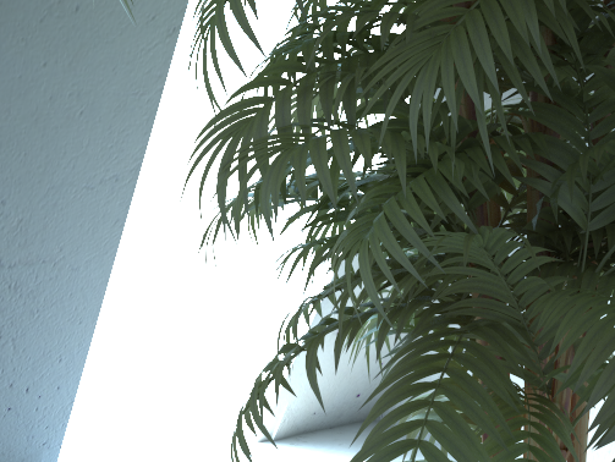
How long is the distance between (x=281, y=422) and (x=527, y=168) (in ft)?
7.09

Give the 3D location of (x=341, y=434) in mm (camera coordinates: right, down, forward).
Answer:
(106, 635, 3378)

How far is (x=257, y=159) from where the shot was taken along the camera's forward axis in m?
1.02

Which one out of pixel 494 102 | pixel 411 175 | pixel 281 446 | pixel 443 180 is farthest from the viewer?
pixel 281 446

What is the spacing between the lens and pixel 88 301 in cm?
250

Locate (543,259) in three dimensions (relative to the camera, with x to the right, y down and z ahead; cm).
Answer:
(23, 3, 109)

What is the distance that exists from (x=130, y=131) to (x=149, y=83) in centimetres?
12

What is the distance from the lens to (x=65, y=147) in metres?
2.16

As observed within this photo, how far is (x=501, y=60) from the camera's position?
1038mm

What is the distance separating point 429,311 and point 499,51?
0.32 meters

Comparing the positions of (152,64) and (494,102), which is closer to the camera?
(494,102)

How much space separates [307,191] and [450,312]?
33cm

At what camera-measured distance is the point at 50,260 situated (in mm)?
2352

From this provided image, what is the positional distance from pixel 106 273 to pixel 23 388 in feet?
1.28

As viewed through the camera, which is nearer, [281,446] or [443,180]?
[443,180]

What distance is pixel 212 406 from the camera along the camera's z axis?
352cm

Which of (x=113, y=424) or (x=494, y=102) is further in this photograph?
(x=113, y=424)

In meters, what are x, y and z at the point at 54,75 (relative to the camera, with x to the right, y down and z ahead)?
(-0.48, -0.29, 2.03)

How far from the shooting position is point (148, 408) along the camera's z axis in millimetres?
3470

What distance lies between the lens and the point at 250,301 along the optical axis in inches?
129

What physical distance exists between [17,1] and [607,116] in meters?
1.10

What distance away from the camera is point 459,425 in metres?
1.06

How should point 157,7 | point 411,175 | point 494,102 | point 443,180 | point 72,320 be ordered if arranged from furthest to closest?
point 72,320
point 157,7
point 411,175
point 443,180
point 494,102
